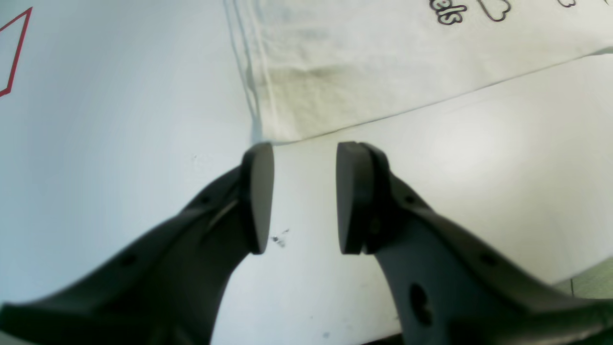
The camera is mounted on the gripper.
**What depth does the camera see the spot at pixel [402, 142] at in m?**
~0.258 meters.

**Which is farther out, the spot at pixel [344, 309] or the spot at pixel [14, 184]?**
The spot at pixel [14, 184].

**what is distance of the spot at pixel [128, 231] to the camera
Use m.**
~0.251 meters.

**From where this photo was taken, how far away is the spot at pixel [201, 52] in m?**
~0.307 meters.

**Camera distance of the spot at pixel [360, 269] in m?**
~0.223 meters.

**0.5 meters — is the spot at pixel [342, 313] closer than that to the camera?**
Yep.

